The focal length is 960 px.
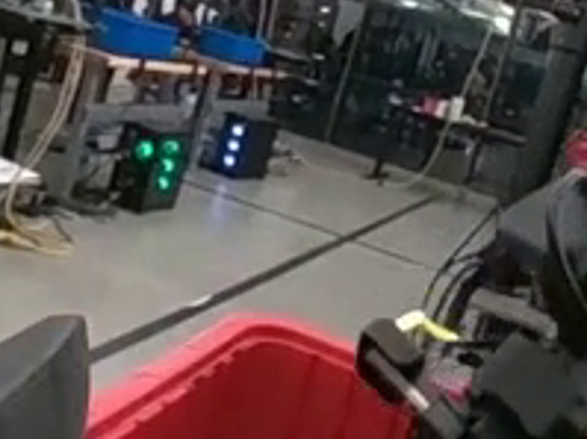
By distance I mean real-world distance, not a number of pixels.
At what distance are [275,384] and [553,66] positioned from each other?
71.6 centimetres

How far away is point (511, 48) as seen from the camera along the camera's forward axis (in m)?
5.622

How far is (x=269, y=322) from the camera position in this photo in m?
0.648

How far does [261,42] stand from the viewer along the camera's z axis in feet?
18.765

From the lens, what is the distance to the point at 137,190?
4.863 metres

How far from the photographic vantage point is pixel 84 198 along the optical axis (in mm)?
4655

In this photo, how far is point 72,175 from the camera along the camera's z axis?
14.229 feet

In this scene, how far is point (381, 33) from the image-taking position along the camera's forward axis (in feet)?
19.070

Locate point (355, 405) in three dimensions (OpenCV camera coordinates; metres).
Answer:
(0.041, 0.124, 0.649)

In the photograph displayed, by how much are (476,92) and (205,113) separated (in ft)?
5.422

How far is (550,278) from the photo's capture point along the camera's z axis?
498 millimetres

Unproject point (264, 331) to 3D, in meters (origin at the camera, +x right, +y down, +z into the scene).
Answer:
(-0.020, 0.075, 0.647)

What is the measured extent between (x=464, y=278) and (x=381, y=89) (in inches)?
184.52

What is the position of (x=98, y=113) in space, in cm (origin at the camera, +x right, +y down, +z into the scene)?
(-93.5, -51.3, 457.2)

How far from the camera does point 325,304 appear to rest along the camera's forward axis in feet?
13.487

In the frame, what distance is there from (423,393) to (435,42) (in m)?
5.406
